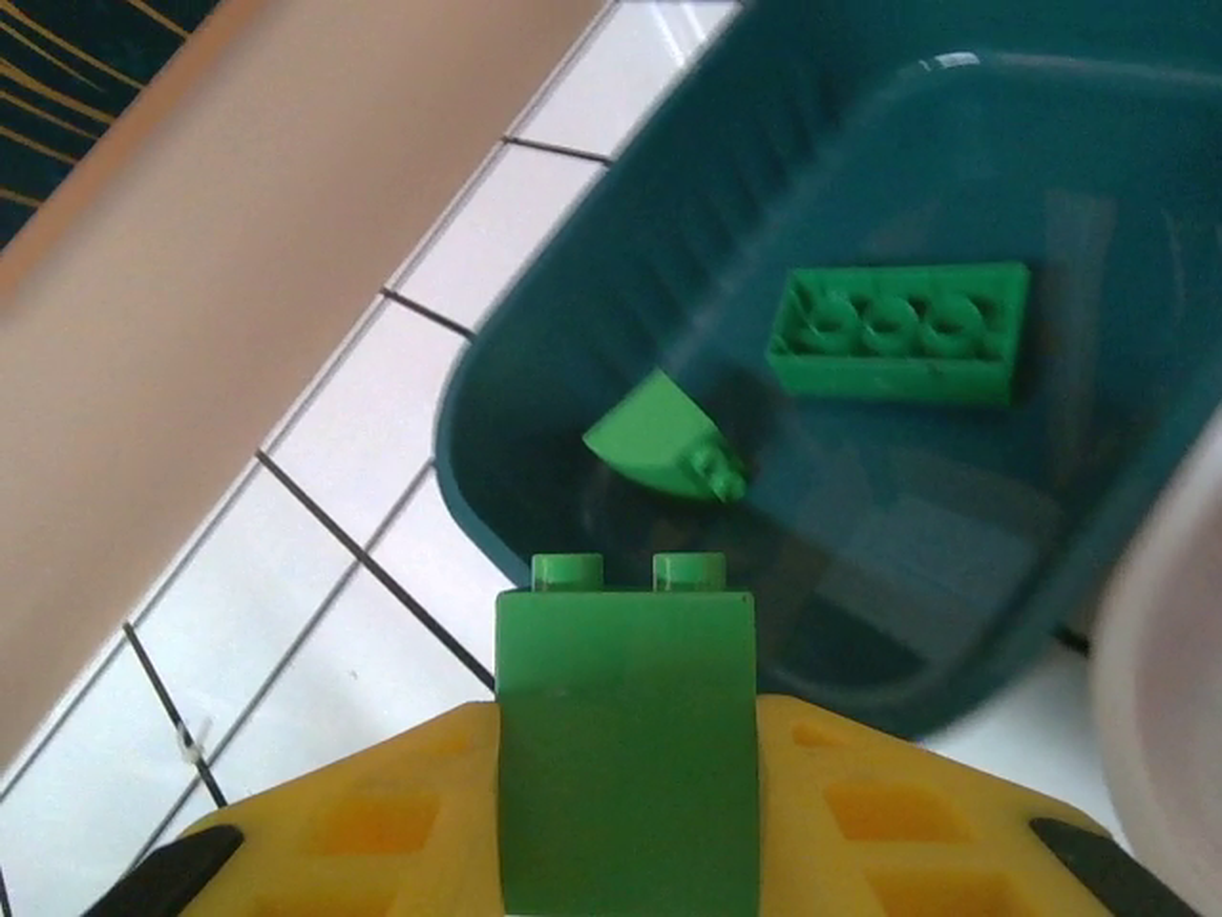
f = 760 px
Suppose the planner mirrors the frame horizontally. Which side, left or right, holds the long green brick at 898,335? left
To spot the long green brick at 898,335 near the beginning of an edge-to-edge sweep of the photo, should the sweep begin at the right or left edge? right
